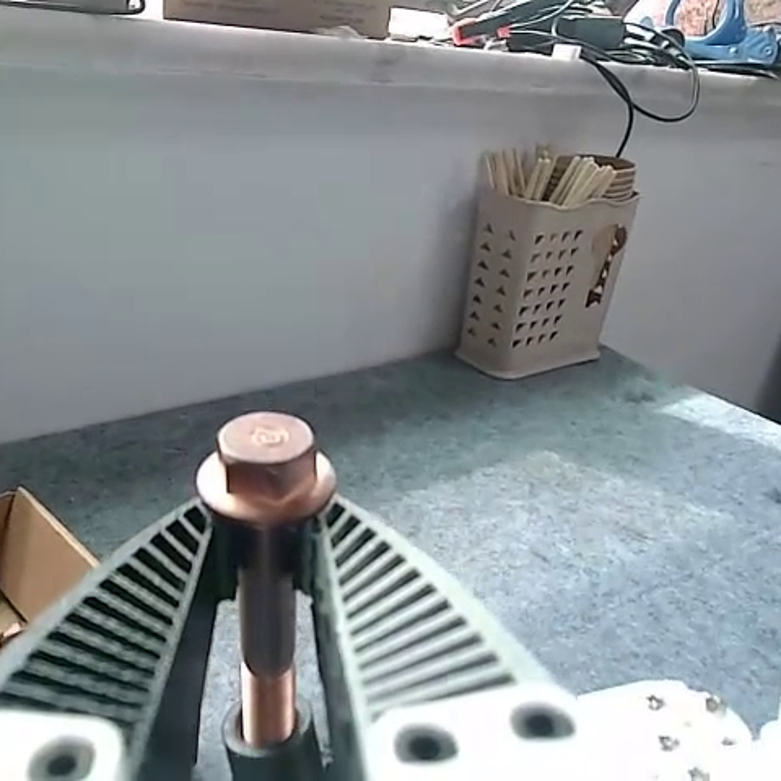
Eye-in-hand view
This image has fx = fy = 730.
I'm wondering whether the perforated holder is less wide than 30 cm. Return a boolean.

True

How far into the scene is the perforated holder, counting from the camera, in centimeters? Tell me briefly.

62.4 cm.

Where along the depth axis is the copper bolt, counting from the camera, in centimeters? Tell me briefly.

Estimated at 11.5 cm.

